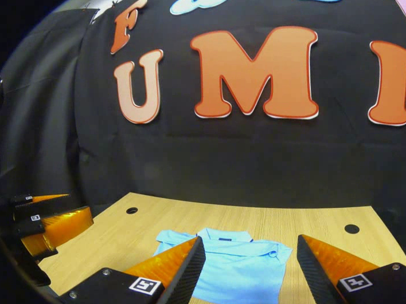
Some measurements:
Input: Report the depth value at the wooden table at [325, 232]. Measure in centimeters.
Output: 39.1 cm.
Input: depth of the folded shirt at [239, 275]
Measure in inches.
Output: 12.7 in.
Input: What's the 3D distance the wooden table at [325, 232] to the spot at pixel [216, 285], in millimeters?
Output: 349 mm.
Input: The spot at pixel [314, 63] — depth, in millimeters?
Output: 359 mm.
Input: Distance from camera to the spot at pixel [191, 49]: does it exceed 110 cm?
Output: No.
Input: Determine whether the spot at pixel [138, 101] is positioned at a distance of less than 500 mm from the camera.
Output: No.
